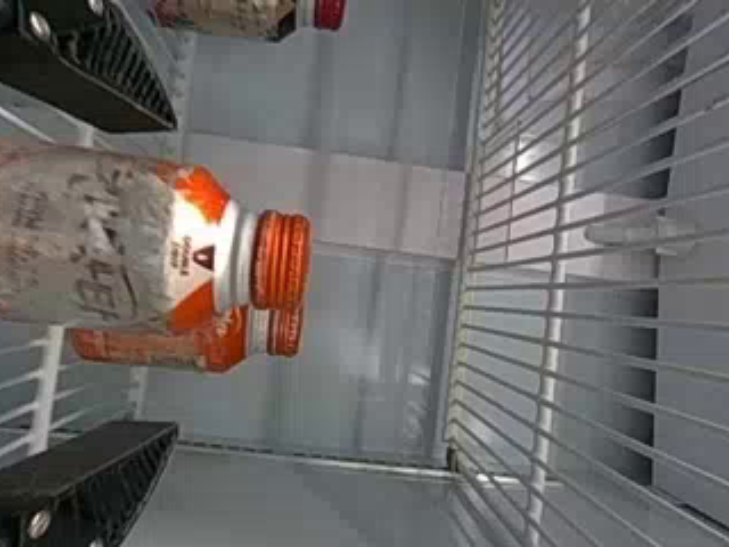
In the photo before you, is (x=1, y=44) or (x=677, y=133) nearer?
(x=1, y=44)

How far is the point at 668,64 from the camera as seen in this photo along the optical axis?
48.9cm

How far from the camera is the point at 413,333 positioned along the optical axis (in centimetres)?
46.6

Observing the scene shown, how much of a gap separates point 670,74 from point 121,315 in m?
0.551

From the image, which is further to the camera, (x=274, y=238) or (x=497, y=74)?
(x=497, y=74)

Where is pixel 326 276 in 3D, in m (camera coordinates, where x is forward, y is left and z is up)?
(0.460, 0.035, -0.003)

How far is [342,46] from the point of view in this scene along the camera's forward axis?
0.469 metres

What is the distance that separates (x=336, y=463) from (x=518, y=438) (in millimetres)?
179

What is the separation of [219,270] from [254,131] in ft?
1.038

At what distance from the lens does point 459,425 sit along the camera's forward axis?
1.359ft

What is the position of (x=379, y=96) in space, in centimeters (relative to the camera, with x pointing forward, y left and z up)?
(47.1, -1.4, 16.9)

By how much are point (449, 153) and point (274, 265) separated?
1.116 feet

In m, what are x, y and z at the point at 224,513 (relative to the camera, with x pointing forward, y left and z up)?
(0.309, 0.088, -0.152)

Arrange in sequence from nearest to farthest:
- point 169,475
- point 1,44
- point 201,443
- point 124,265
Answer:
point 1,44 < point 124,265 < point 169,475 < point 201,443

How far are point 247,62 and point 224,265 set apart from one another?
35.1 centimetres

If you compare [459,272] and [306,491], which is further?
[459,272]

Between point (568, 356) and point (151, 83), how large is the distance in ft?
1.454

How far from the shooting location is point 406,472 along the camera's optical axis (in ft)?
1.380

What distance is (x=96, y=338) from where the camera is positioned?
27.2 centimetres

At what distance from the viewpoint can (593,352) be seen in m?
0.249

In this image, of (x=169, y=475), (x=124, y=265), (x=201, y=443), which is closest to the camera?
(x=124, y=265)

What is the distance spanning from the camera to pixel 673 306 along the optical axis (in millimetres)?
455

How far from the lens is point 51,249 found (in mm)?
154
